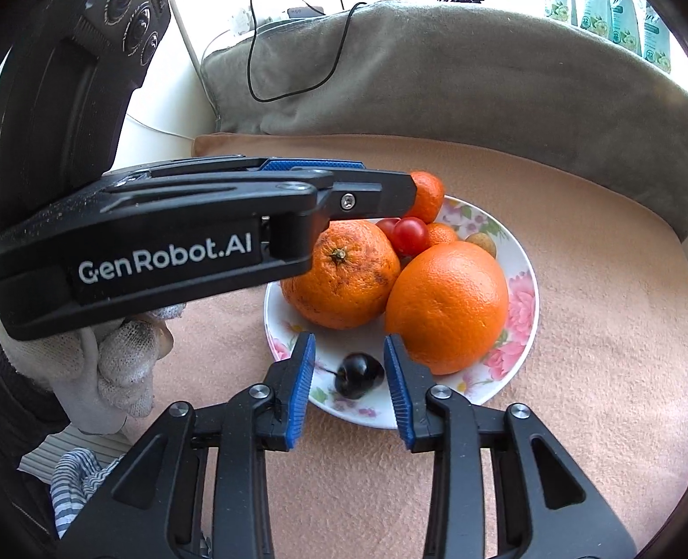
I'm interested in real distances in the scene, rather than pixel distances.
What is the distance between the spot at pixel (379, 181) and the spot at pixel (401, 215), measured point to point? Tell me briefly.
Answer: approx 1.9 centimeters
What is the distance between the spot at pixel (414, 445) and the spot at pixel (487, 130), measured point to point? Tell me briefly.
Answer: approx 30.3 centimeters
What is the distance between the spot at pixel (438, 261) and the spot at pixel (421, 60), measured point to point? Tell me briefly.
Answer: approx 22.6 centimeters
